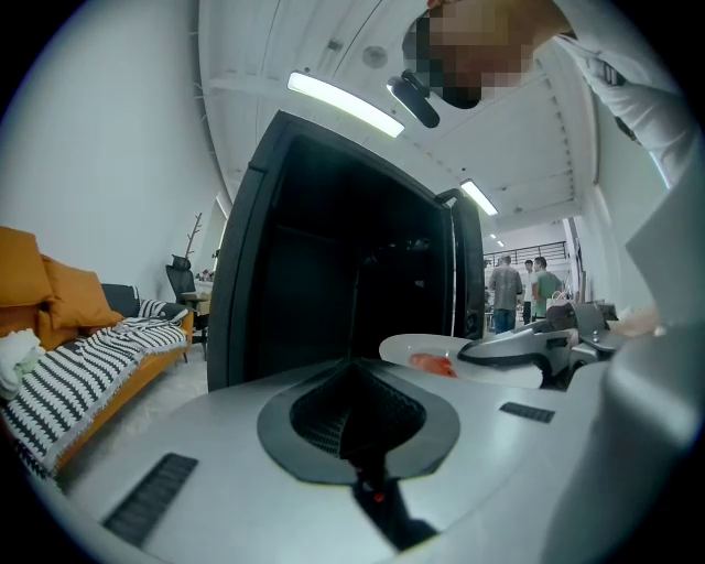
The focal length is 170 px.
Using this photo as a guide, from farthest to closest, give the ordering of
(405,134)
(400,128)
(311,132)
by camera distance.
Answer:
(405,134) → (400,128) → (311,132)

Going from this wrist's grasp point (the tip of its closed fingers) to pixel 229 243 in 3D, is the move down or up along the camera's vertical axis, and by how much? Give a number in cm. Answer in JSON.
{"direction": "up", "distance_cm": 8.4}

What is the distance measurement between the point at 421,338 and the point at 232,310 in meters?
0.20

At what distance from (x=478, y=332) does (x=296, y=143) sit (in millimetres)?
404

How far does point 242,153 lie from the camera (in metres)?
1.90

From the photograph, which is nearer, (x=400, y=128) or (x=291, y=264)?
(x=291, y=264)

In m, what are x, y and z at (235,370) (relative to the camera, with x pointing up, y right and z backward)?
(-0.082, -0.103, -0.119)

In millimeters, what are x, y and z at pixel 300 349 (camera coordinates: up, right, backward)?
(-198, -142, -432)

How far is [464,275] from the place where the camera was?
0.26 m

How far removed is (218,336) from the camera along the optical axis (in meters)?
0.12

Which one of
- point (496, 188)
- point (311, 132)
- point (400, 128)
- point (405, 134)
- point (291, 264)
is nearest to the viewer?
point (311, 132)

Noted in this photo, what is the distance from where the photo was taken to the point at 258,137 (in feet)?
5.42

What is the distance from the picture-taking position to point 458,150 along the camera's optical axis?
5.324 ft

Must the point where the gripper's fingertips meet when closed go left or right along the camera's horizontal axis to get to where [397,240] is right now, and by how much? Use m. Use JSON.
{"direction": "right", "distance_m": 0.091}

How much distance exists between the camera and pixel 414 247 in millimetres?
324

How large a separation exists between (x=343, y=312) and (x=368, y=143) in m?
2.27

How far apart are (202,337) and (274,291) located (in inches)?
73.78

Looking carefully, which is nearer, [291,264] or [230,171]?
[291,264]

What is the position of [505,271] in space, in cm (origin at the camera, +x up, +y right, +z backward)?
(9.9, 219.2, -188.5)

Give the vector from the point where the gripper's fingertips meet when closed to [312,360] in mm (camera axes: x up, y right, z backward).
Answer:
(-182, -119, -332)

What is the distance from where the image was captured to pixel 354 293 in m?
0.53

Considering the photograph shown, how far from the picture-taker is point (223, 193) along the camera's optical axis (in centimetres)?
247.7

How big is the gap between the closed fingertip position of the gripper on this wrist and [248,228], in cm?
14.6

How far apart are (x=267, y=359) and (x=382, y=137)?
2.42m

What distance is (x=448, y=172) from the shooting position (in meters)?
2.04

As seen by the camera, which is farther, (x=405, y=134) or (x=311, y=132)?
(x=405, y=134)

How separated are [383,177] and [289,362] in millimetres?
480
